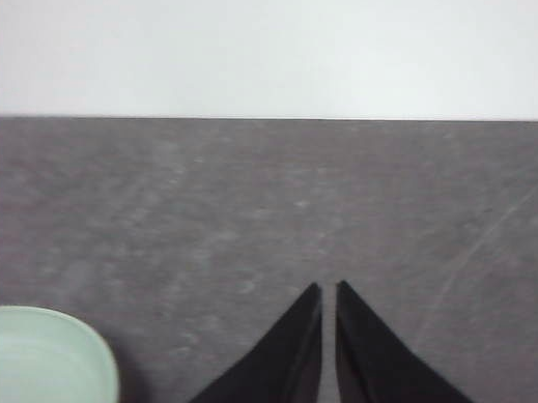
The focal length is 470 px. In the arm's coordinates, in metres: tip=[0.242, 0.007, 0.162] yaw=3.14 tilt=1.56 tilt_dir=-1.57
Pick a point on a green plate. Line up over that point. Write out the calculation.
Green plate: pixel (43, 368)
Where the gripper would land: below the picture
Offset right in the picture ≈ -0.178 m
Offset up in the picture ≈ 0.117 m
Picture right, in the arm's axes = (cos(yaw), sin(yaw)) = (cos(3.14), sin(3.14)) = (-1.000, 0.002)
Picture up, in the arm's axes = (-sin(yaw), cos(yaw)) = (-0.002, -1.000)
Move = offset right × picture right + offset up × picture up = -0.178 × (-1.000, 0.002) + 0.117 × (-0.002, -1.000) = (0.178, -0.117) m
Target = tip + move = (0.242, 0.007) + (0.178, -0.117) = (0.420, -0.110) m
Distance to move = √(0.178² + (-0.117)²) = 0.213 m
Lined up before moving (within 0.02 m)? 0.213 ≥ 0.02, so no
